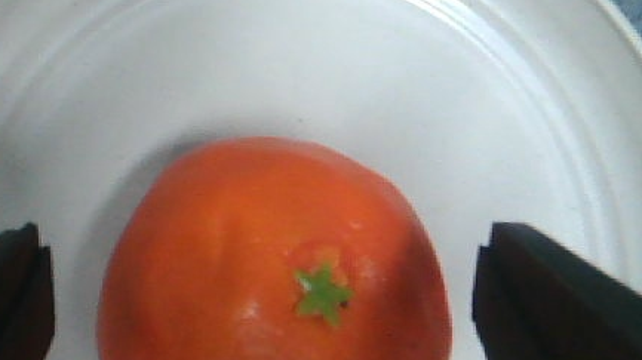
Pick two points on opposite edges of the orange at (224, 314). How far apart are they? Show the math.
Physical size ≈ 6.5 cm
Edge pixels: (100, 314), (448, 314)
Size in pixels = 448 - 100 = 348 px
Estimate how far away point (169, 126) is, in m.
0.19
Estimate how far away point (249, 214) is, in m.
0.13
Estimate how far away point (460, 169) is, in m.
0.20
